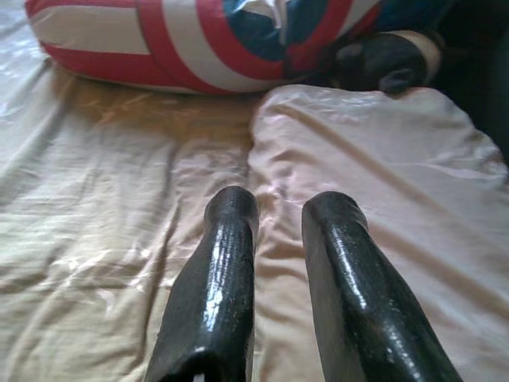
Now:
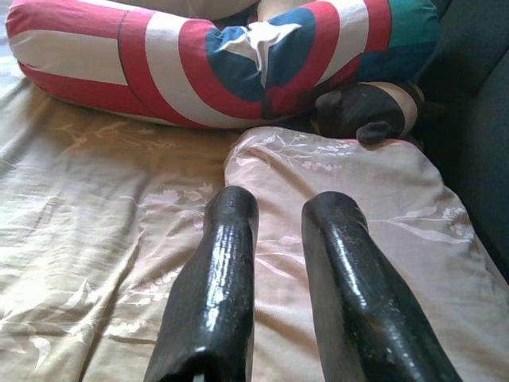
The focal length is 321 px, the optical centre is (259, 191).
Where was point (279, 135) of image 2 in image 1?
[303, 92]
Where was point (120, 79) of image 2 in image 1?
[142, 48]
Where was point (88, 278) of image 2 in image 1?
[138, 237]
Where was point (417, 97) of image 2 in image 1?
[438, 43]
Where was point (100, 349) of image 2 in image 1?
[159, 298]
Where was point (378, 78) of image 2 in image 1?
[398, 26]
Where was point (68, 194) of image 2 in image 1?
[106, 165]
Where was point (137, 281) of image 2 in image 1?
[183, 238]
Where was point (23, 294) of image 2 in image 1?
[82, 255]
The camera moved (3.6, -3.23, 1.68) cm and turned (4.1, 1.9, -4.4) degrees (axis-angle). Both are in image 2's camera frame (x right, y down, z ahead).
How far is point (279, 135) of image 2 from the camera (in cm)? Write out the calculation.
Same point in image 1: (303, 92)
Lens distortion: small
With the camera's turn undone = (303, 92) rotated by (-4.1, -1.9, 4.4) degrees = (298, 120)
Shift in x = 298 − 279 = 19 px
Pixels from centre = 298 − 259 = 39 px
Depth = (focal length × move right − pixels from centre × move ahead) / shift = (321 × 3.6 − 39 × 1.68) / 19 = (1155.6 − 65.52) / 19 = 1090.08 / 19 = 57.4 cm
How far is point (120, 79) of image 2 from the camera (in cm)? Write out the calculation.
Same point in image 1: (142, 48)
Lens distortion: small
With the camera's turn undone = (142, 48) rotated by (-4.1, -1.9, 4.4) degrees = (144, 65)
Shift in x = 144 − 120 = 24 px
Pixels from centre = 144 − 259 = -115 px
Depth = (focal length × move right − pixels from centre × move ahead) / shift = (321 × 3.6 − (-115) × 1.68) / 24 = (1155.6 − (-193.2)) / 24 = 1348.8 / 24 = 56.2 cm
